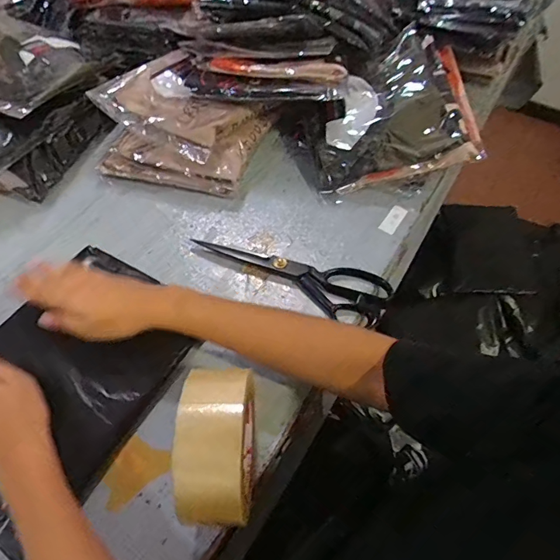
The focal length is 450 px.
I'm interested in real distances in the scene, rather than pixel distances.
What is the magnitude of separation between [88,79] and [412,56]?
46.8 cm

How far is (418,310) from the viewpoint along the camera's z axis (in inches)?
42.60

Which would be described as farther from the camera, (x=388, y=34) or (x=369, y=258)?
(x=388, y=34)

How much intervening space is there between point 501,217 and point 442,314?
11.58 inches

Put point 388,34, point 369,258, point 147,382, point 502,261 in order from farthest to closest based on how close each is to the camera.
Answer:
point 502,261, point 388,34, point 369,258, point 147,382

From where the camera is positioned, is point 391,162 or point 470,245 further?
point 470,245

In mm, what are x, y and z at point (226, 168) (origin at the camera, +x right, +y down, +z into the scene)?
(-71, -149, 596)

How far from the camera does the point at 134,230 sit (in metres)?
0.584

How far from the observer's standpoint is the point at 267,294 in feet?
1.729

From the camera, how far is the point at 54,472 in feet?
1.151

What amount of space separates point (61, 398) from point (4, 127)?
1.193 feet

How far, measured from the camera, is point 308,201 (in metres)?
0.613

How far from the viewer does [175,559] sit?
1.222ft

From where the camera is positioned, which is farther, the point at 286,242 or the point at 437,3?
the point at 437,3

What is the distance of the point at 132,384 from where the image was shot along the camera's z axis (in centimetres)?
44.3

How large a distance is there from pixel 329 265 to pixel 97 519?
354 millimetres

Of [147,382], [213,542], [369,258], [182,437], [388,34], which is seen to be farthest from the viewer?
[388,34]

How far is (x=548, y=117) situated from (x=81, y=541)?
5.942 ft

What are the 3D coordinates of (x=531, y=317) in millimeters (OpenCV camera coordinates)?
(563, 84, 999)

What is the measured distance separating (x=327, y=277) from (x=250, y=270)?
3.69 inches

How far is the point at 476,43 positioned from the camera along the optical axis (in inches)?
27.35

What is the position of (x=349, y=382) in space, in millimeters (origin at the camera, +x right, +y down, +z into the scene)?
(60, 88, 386)

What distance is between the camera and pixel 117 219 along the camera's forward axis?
59.5cm
